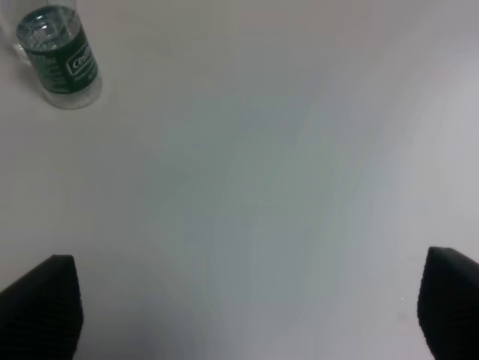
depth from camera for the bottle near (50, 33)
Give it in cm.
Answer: Approximately 38.6 centimeters
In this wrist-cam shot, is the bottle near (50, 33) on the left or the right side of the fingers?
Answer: Left
